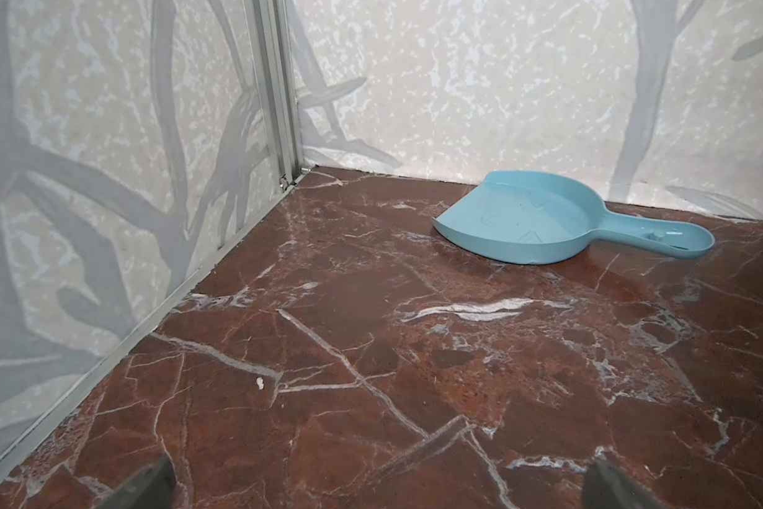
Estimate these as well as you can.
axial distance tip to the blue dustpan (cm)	30
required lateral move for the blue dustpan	right
